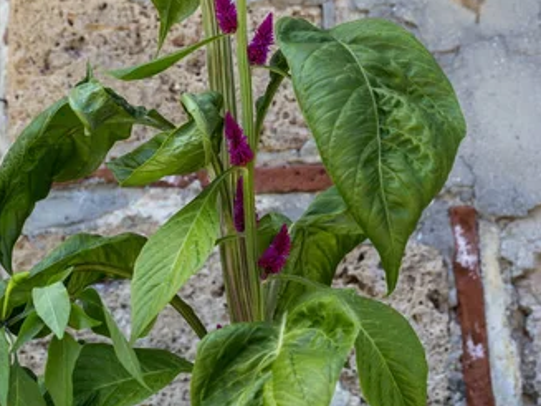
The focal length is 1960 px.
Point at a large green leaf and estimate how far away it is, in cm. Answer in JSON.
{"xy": [376, 121], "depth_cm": 126.9}
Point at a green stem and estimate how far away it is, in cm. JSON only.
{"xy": [250, 136], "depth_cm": 136.7}
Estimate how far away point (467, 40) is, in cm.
182.6
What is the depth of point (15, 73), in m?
1.816
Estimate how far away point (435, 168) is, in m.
1.260
